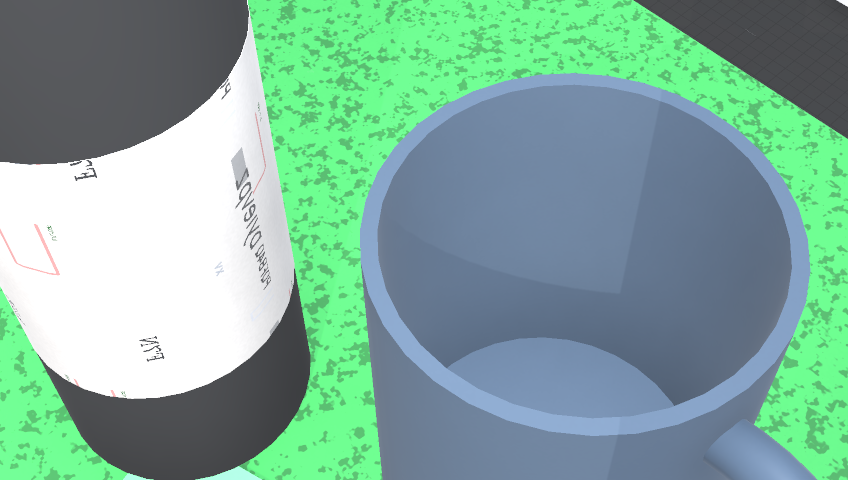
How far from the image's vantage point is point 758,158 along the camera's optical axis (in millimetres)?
212

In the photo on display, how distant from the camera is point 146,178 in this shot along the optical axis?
195 mm

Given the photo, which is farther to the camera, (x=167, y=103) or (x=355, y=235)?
(x=355, y=235)

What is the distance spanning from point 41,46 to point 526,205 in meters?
0.115

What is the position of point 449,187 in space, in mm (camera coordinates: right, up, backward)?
(5, 10, -236)

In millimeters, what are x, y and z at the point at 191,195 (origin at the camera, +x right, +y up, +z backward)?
(-40, 8, -205)

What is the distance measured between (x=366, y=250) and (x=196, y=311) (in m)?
0.045

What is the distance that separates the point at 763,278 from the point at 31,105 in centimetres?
12.9

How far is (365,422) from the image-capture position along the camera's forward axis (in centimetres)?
28.9

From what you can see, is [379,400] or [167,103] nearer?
[167,103]

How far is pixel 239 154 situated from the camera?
0.211 meters

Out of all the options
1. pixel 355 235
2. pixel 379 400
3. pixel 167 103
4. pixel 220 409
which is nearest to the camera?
pixel 167 103

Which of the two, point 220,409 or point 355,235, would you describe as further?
point 355,235

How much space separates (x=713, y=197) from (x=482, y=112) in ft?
0.155

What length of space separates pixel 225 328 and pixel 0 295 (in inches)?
4.06

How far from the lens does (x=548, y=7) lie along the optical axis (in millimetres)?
374

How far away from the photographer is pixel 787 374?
11.63 inches

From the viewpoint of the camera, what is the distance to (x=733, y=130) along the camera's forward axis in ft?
0.710

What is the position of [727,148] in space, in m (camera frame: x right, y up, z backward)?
(0.055, 0.017, -0.217)

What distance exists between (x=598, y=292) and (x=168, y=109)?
0.406 feet

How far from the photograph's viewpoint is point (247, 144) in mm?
213

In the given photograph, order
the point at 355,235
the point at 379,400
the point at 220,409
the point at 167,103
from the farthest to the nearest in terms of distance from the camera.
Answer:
the point at 355,235 > the point at 220,409 > the point at 379,400 > the point at 167,103

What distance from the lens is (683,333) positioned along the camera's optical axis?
264 mm
